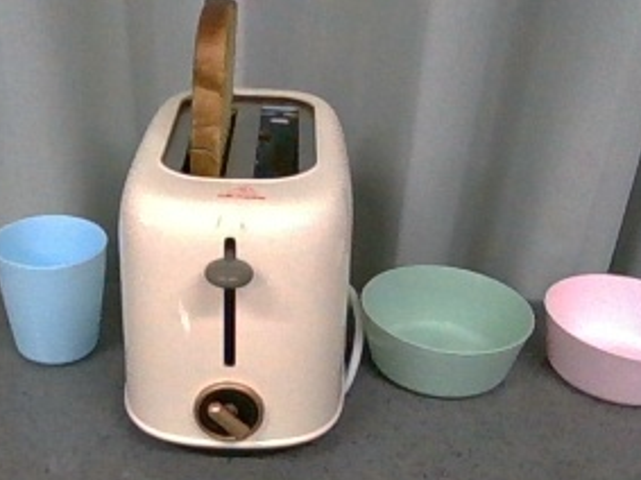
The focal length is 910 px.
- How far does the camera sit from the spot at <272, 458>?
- 0.537 m.
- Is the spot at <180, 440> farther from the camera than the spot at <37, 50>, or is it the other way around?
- The spot at <37, 50>.
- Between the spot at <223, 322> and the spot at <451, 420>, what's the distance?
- 0.185 m.
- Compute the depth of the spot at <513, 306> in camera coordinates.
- 0.651 m.
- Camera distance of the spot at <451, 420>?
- 0.585 m.
